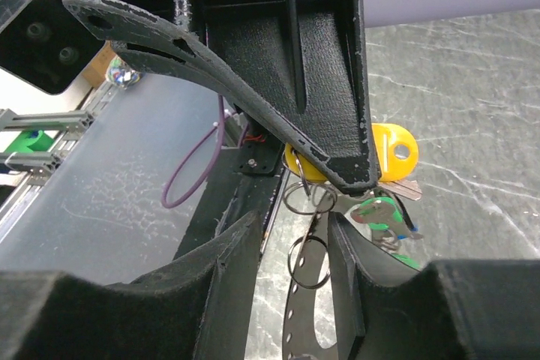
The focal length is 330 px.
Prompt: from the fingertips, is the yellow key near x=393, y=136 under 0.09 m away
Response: Yes

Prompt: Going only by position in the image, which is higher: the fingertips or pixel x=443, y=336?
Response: The fingertips

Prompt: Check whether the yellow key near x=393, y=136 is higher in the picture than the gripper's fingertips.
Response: Yes

